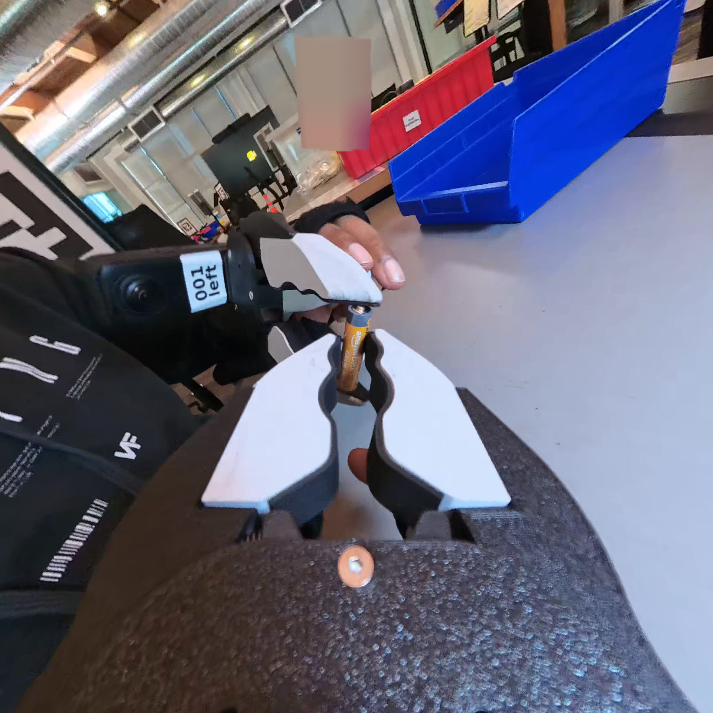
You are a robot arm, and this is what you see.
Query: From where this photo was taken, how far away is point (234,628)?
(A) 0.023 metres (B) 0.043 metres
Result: B
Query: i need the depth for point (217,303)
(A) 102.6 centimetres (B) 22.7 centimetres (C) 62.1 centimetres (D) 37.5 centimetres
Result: B
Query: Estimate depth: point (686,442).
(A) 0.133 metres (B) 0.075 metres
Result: A
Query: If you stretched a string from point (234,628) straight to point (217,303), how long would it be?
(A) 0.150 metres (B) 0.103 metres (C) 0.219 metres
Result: C
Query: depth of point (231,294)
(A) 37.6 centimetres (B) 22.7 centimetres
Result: B
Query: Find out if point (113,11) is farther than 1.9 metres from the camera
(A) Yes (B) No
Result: A
